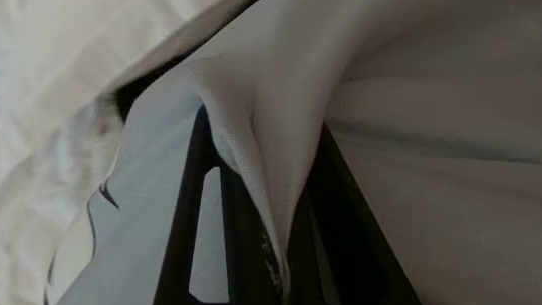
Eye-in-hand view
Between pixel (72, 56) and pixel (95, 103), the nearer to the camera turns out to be pixel (72, 56).
